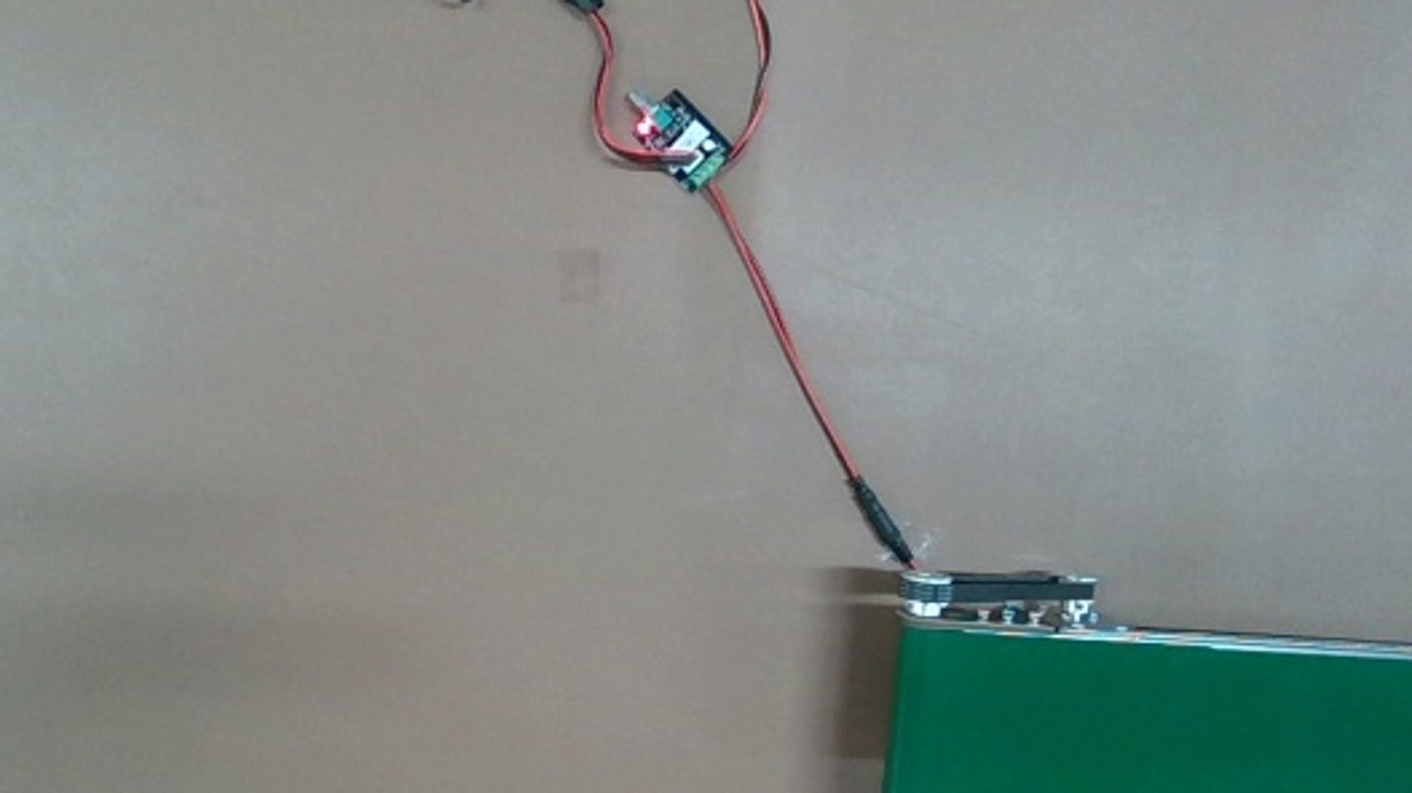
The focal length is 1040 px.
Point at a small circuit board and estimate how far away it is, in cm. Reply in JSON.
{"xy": [671, 127], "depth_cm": 58.3}
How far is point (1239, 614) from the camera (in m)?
0.632
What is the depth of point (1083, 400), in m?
0.615
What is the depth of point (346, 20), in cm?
57.7
